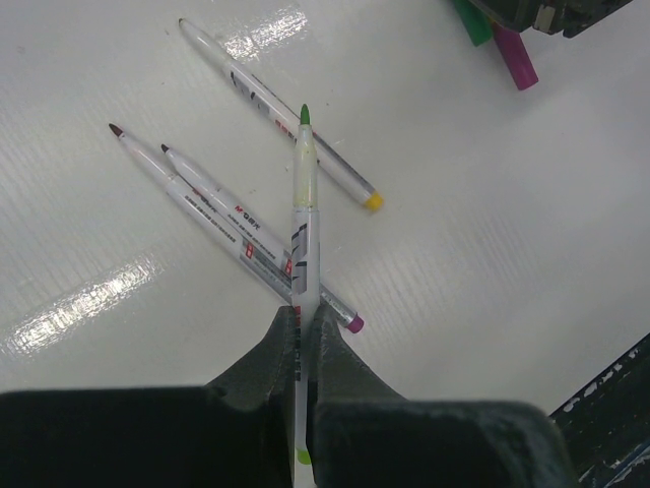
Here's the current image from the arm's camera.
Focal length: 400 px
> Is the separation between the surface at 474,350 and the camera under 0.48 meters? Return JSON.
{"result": true}
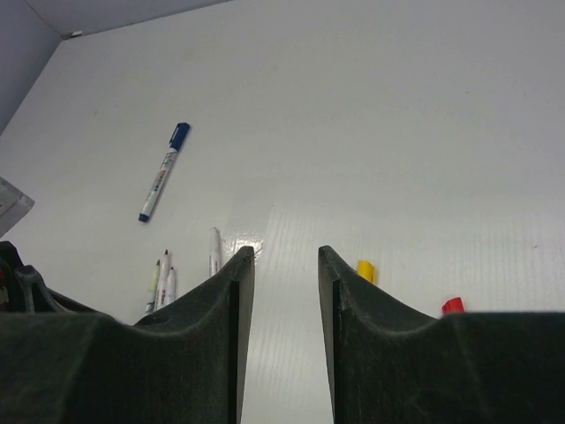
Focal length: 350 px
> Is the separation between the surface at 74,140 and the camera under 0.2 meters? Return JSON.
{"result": false}
